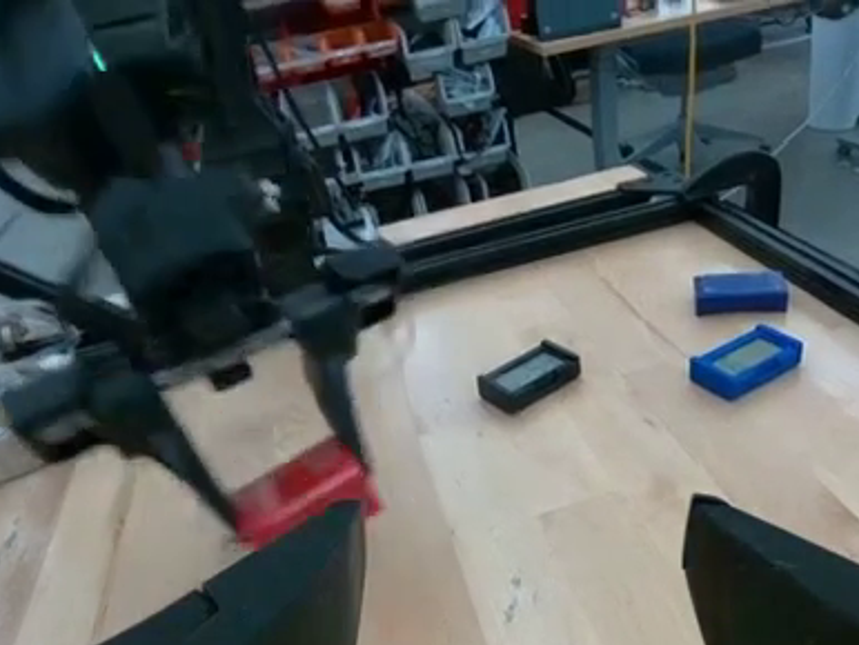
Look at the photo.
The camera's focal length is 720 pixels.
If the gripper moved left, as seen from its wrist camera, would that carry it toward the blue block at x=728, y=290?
no
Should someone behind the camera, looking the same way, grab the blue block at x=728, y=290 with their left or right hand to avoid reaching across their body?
right
